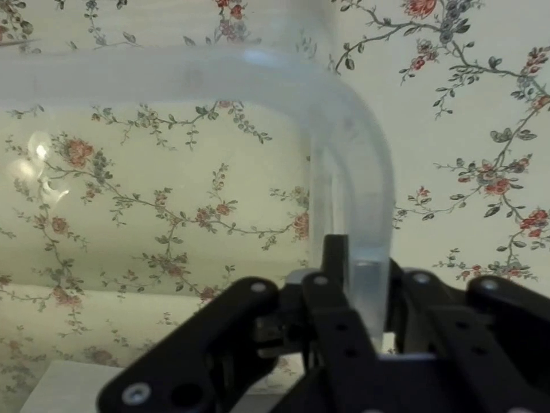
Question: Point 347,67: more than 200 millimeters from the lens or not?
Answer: yes

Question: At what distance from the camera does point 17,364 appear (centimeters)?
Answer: ~67.1 centimeters

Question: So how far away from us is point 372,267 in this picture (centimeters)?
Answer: ~14.2 centimeters

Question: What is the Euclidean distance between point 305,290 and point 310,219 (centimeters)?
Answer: ~30.6 centimeters

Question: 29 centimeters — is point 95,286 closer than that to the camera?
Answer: no

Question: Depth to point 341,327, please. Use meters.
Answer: ~0.096 meters

